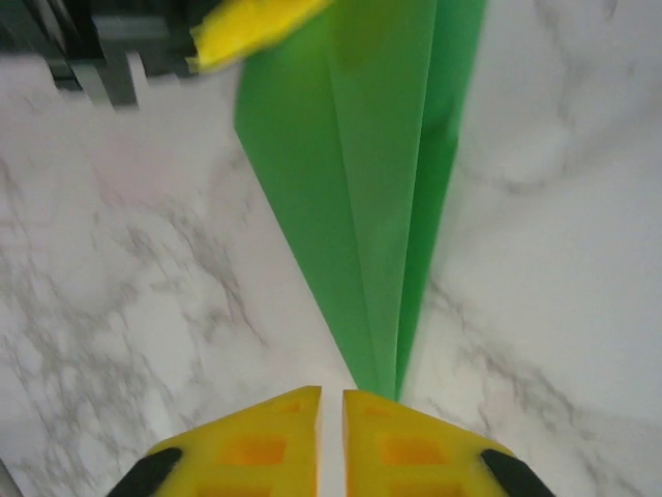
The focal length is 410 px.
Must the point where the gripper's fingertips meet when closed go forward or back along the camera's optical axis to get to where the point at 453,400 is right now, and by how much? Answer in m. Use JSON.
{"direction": "forward", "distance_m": 0.030}

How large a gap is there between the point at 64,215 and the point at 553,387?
0.906 ft

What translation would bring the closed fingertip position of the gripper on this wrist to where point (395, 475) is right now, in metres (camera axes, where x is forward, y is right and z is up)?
(-0.035, 0.009, 0.004)

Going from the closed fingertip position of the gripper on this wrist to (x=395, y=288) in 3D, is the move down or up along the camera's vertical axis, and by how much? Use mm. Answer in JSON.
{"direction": "up", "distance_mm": 24}

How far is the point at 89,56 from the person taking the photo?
0.329ft

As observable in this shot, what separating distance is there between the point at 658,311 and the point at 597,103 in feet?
0.178

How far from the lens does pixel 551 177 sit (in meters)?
0.110

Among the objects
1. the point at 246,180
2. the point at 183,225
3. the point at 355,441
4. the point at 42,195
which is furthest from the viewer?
the point at 42,195

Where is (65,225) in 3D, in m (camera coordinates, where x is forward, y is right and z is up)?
(0.253, -0.166, 0.017)

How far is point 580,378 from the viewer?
106mm

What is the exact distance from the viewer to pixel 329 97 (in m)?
0.146

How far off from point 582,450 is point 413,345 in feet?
0.170

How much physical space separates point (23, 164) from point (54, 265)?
0.085 m

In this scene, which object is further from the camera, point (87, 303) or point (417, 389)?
point (87, 303)

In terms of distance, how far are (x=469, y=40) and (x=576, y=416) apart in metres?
0.110

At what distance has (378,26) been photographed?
13.3cm

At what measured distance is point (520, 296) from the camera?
114 mm

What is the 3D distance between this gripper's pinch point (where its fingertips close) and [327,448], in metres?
0.065

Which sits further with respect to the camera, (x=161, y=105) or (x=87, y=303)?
(x=87, y=303)

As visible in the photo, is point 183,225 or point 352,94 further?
point 183,225

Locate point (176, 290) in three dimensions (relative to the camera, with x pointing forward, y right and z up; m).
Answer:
(0.194, -0.074, -0.018)

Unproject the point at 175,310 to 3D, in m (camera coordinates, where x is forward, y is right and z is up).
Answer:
(0.194, -0.074, -0.028)

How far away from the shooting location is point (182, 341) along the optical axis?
0.191 metres

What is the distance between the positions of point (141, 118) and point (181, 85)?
0.112ft

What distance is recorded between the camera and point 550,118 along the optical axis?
0.361ft

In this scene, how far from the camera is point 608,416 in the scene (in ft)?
0.336

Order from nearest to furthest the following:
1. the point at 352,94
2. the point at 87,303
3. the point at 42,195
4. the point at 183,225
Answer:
the point at 352,94, the point at 183,225, the point at 87,303, the point at 42,195
